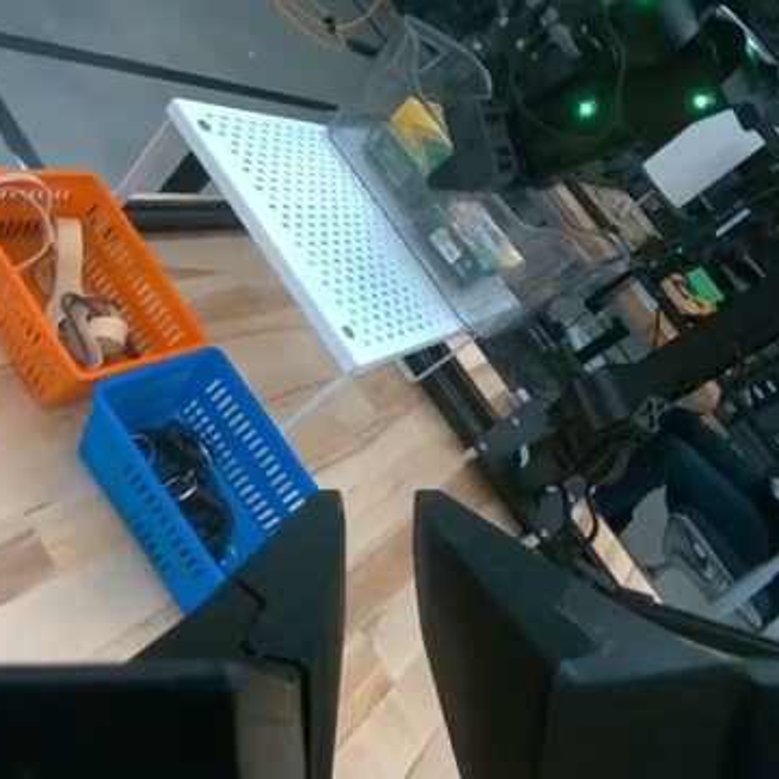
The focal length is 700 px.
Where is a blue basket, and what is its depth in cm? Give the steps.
Position in the image: (191, 390)
Edges: (120, 513), (268, 415)
Size in pixels = √((268 - 120)² + (513 - 415)²) = 178 px
Real size ≈ 11.6 cm
Depth = focal length × real size / size in pixels = 700 × 11.6 / 178 = 45.6 cm
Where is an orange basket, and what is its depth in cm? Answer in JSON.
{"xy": [55, 381], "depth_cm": 40.6}
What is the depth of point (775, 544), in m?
2.12
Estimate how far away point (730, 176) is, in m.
1.80
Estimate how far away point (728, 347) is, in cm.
59.8
